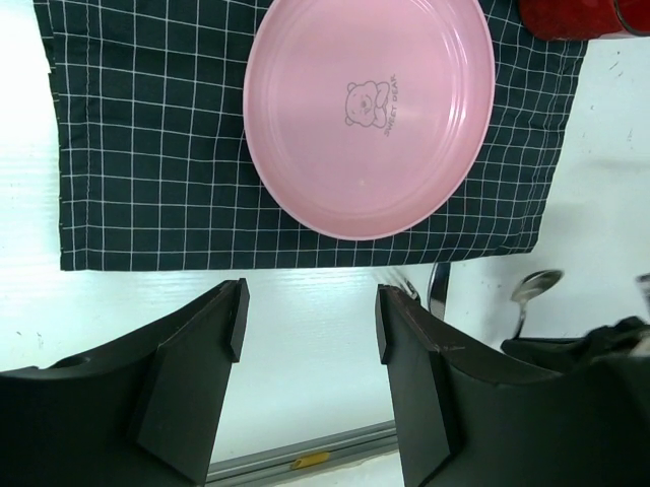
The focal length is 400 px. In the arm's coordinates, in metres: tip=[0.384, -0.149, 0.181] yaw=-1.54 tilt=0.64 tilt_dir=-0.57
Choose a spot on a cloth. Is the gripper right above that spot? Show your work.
Cloth: pixel (164, 193)
Where the gripper would land: (234, 197)
Gap right in the image ≈ -0.046 m
Gap up in the image ≈ 0.007 m
Image right, in the arm's axes = (cos(yaw), sin(yaw)) = (cos(-1.54), sin(-1.54)) = (0.031, -1.000)
Image up, in the arm's axes = (-sin(yaw), cos(yaw)) = (1.000, 0.031)
Move = gap right * image right + gap up * image up = -0.046 * (0.031, -1.000) + 0.007 * (1.000, 0.031) = (0.006, 0.046) m
New position = tip + move = (0.384, -0.149) + (0.006, 0.046) = (0.390, -0.103) m
Length of the move = sqrt(0.006^2 + 0.046^2) = 0.046 m
Lined up (within 0.02 m)? 0.046 >= 0.02, so no
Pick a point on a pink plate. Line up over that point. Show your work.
Pink plate: pixel (369, 93)
Where the gripper would land: (234, 197)
Gap right in the image ≈ 0.102 m
Gap up in the image ≈ 0.070 m
Image right, in the arm's axes = (cos(yaw), sin(yaw)) = (cos(-1.54), sin(-1.54)) = (0.031, -1.000)
Image up, in the arm's axes = (-sin(yaw), cos(yaw)) = (1.000, 0.031)
Move = gap right * image right + gap up * image up = 0.102 * (0.031, -1.000) + 0.070 * (1.000, 0.031) = (0.073, -0.100) m
New position = tip + move = (0.384, -0.149) + (0.073, -0.100) = (0.457, -0.249) m
Length of the move = sqrt(0.073^2 + (-0.100)^2) = 0.124 m
Lined up already (within 0.02 m)? 0.124 >= 0.02, so no
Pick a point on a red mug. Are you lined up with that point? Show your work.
Red mug: pixel (551, 19)
Where the gripper would land: (234, 197)
Gap right in the image ≈ 0.242 m
Gap up in the image ≈ 0.124 m
Image right, in the arm's axes = (cos(yaw), sin(yaw)) = (cos(-1.54), sin(-1.54)) = (0.031, -1.000)
Image up, in the arm's axes = (-sin(yaw), cos(yaw)) = (1.000, 0.031)
Move = gap right * image right + gap up * image up = 0.242 * (0.031, -1.000) + 0.124 * (1.000, 0.031) = (0.132, -0.238) m
New position = tip + move = (0.384, -0.149) + (0.132, -0.238) = (0.516, -0.387) m
Length of the move = sqrt(0.132^2 + (-0.238)^2) = 0.272 m
Lined up (within 0.02 m)? 0.272 >= 0.02, so no
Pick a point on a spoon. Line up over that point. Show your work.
Spoon: pixel (538, 283)
Where the gripper would land: (234, 197)
Gap right in the image ≈ 0.310 m
Gap up in the image ≈ -0.118 m
Image right, in the arm's axes = (cos(yaw), sin(yaw)) = (cos(-1.54), sin(-1.54)) = (0.031, -1.000)
Image up, in the arm's axes = (-sin(yaw), cos(yaw)) = (1.000, 0.031)
Move = gap right * image right + gap up * image up = 0.310 * (0.031, -1.000) + (-0.118) * (1.000, 0.031) = (-0.108, -0.314) m
New position = tip + move = (0.384, -0.149) + (-0.108, -0.314) = (0.276, -0.463) m
Length of the move = sqrt((-0.108)^2 + (-0.314)^2) = 0.332 m
Lined up already (within 0.02 m)? 0.332 >= 0.02, so no
